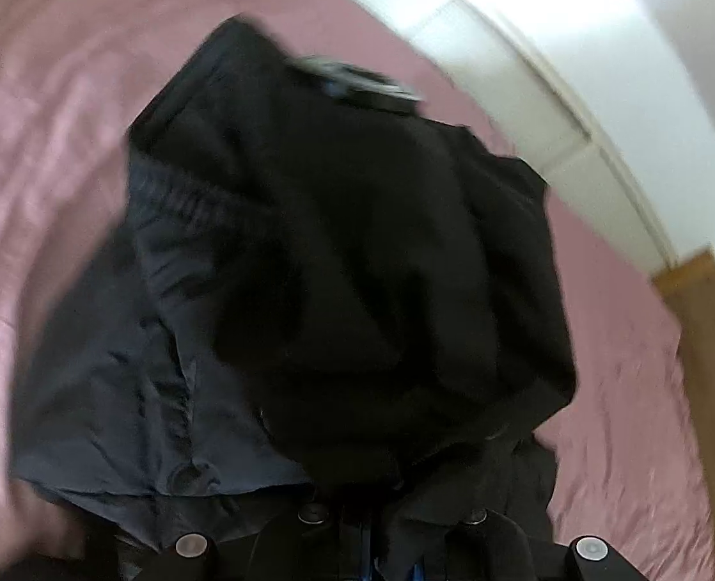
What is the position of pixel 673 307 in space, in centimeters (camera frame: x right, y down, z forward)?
(122.2, 2.9, 118.5)

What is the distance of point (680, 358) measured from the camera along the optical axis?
105.5 cm

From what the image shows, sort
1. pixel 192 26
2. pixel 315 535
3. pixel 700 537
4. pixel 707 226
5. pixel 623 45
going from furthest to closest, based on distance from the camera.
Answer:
pixel 707 226, pixel 623 45, pixel 700 537, pixel 192 26, pixel 315 535

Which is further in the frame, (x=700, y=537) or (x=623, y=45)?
(x=623, y=45)

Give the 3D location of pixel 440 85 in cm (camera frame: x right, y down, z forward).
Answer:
(20.0, -53.0, 90.4)

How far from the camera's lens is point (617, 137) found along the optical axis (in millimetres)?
1058

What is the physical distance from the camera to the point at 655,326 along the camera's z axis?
0.933 meters

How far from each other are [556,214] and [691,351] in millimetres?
775

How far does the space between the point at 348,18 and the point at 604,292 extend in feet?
3.114

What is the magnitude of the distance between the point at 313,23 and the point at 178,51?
38.2 cm

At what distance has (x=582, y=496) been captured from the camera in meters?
0.492

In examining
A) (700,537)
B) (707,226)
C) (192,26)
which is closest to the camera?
(192,26)

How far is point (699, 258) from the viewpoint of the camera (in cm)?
116.7

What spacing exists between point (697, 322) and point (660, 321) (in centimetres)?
33.7

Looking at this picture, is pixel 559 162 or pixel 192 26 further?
pixel 559 162

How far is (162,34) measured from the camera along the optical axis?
372 mm

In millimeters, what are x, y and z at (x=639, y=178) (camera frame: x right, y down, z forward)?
(984, -435, 1116)

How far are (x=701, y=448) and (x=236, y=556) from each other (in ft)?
4.487

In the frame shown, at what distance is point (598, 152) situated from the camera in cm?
112.4

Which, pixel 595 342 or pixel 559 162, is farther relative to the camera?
pixel 559 162

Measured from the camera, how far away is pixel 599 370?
71.6cm

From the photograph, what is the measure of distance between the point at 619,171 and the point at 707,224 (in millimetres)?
471

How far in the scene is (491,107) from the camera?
117.0cm
